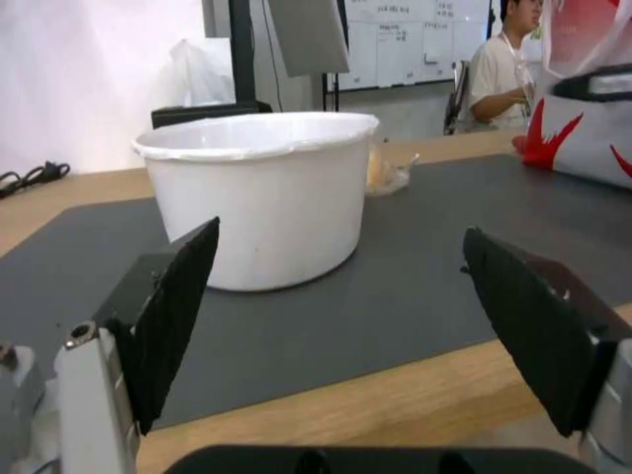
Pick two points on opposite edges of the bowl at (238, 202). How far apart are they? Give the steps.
True size ≈ 17.8 cm
Opposite edges: (158, 206), (363, 198)
Apparent size = √((363 - 158)² + (206 - 198)²) = 205 px
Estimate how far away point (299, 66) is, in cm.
196.7
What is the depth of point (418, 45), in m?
2.917
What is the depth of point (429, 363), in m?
0.200
